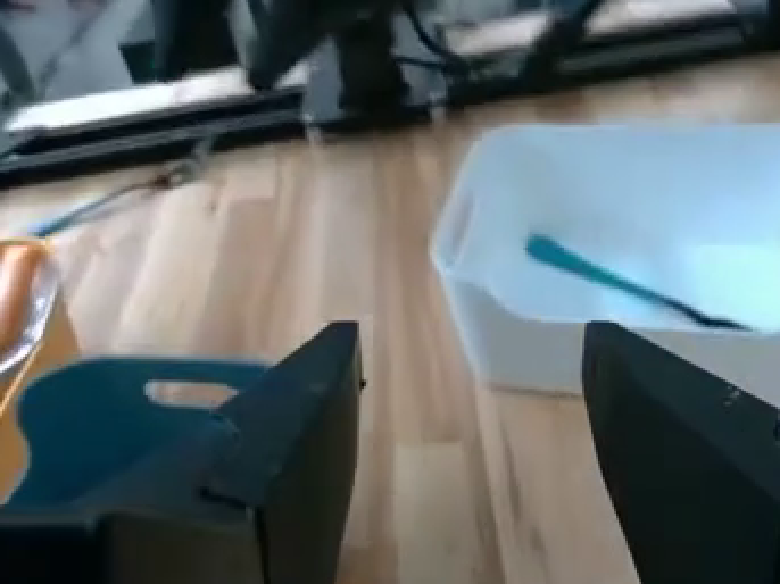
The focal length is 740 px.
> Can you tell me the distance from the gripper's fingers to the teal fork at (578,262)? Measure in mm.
346mm.
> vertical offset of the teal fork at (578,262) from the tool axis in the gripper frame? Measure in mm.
Down by 115mm.
